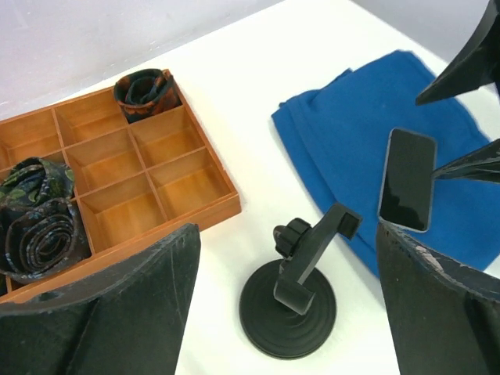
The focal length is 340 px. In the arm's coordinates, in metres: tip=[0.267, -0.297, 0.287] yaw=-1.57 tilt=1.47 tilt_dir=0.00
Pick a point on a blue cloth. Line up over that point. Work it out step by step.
Blue cloth: pixel (336, 120)
Where the gripper would land: (284, 276)
Offset right in the picture ~ 0.076 m
Offset up in the picture ~ 0.284 m
Picture right, in the arm's axes = (cos(yaw), sin(yaw)) = (cos(-1.57), sin(-1.57)) = (0.001, -1.000)
Picture up, in the arm's axes = (-sin(yaw), cos(yaw)) = (1.000, 0.001)
Move = offset right * picture right + offset up * picture up = 0.076 * (0.001, -1.000) + 0.284 * (1.000, 0.001) = (0.284, -0.076) m
Goal = tip + move = (0.267, -0.297) + (0.284, -0.076) = (0.551, -0.373) m
Length of the move = sqrt(0.284**2 + (-0.076)**2) = 0.294 m
Lined up before the move (within 0.02 m)? 0.294 >= 0.02, so no
